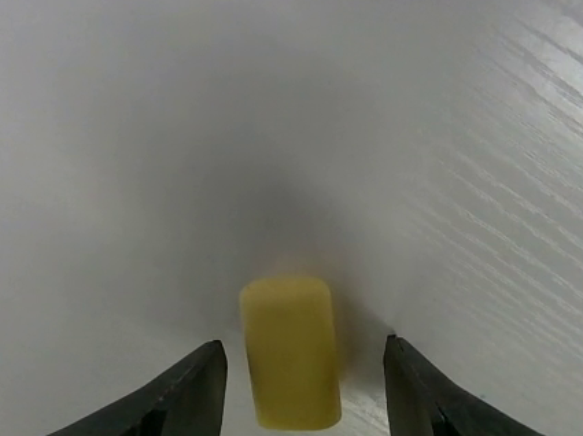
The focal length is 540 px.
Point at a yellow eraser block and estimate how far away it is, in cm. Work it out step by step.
Pixel: (286, 310)
Opposite edges: (283, 278), (298, 429)
Size in the image = sqrt((298 - 283)**2 + (429 - 278)**2) = 152 px
Physical size ~ 4.1 cm
Distance from the camera = focal length * physical size / size in the image = 540 * 4.1 / 152 = 14.6 cm
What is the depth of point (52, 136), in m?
0.15
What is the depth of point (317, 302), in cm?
13.9
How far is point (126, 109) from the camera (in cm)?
14.3
